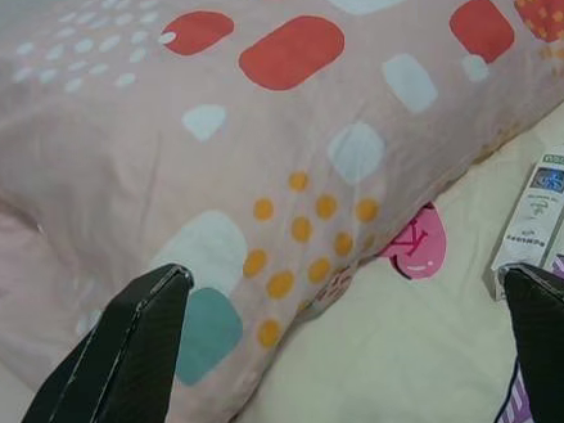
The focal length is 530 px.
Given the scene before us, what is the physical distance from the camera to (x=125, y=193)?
0.319 meters

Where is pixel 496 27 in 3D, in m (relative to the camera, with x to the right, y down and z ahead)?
(0.168, -0.144, 0.407)

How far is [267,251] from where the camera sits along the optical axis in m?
0.304

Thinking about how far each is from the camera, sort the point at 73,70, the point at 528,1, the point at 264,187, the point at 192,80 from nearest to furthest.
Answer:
the point at 264,187 → the point at 192,80 → the point at 73,70 → the point at 528,1

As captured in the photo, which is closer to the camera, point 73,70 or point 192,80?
point 192,80

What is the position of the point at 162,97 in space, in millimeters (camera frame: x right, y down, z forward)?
(-75, -71, 338)

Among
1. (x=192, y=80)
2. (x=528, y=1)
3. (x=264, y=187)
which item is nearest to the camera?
(x=264, y=187)

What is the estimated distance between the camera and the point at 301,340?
0.353m

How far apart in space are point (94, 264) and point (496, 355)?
274 millimetres

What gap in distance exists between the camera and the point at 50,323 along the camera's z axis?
1.232 ft

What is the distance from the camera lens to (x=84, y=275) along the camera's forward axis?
0.360m

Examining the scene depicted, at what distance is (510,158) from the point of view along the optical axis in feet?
1.430

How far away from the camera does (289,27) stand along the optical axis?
0.368m

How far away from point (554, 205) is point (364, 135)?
16.0 cm

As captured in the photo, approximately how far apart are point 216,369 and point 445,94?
0.794 feet

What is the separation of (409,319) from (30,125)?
29.5 cm

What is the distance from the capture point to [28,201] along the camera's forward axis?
0.385 meters

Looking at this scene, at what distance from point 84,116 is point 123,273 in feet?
0.358

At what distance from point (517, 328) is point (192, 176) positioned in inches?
9.30

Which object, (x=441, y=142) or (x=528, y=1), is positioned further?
(x=528, y=1)

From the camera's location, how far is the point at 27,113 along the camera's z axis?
0.377 m

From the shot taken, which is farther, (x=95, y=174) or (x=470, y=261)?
(x=470, y=261)

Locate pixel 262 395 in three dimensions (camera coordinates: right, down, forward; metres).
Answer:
(-0.012, 0.122, 0.343)
